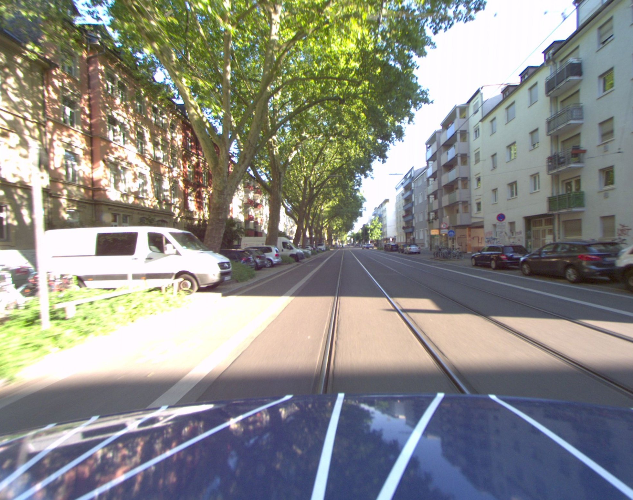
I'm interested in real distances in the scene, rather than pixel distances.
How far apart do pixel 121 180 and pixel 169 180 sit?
19.7ft

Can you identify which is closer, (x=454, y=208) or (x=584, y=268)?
(x=584, y=268)

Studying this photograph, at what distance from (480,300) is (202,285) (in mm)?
8417

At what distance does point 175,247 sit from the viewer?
989cm

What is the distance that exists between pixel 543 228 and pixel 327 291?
2056 centimetres

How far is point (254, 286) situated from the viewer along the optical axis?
44.2 feet

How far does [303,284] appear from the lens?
511 inches

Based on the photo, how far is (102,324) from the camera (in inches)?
232

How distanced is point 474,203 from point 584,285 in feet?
79.6

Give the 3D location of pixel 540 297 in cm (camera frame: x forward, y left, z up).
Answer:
(815, -665, -141)

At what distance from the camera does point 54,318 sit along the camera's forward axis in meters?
6.11

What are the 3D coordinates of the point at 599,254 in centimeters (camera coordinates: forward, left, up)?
(942, -988, -16)

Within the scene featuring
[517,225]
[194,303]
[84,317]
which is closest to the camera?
[84,317]

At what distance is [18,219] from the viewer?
17017mm

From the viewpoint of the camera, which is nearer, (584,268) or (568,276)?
(584,268)

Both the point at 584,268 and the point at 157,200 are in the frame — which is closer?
the point at 584,268

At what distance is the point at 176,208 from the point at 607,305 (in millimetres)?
33247

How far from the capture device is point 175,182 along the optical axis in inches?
1228

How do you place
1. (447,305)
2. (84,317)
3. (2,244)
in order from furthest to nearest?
(2,244)
(447,305)
(84,317)

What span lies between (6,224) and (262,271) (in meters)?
13.0

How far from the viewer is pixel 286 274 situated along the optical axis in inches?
706

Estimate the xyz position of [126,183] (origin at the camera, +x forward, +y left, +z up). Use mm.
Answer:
(24028, 14453, 5150)

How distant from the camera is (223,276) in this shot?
1036 cm
